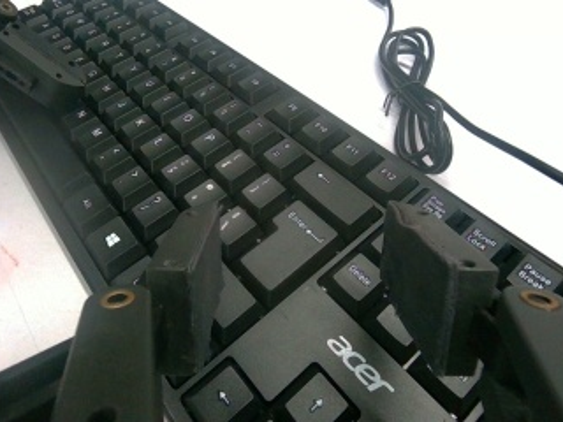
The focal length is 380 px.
Q: how far the logo at x=358, y=357 from the spot at x=81, y=254
A: 10.9 cm
Q: what is distance of the logo at x=358, y=357 to the camera
A: 11.8 cm
Q: Which of the spot at x=440, y=278 and the spot at x=336, y=271 is the camera farther from?
A: The spot at x=336, y=271
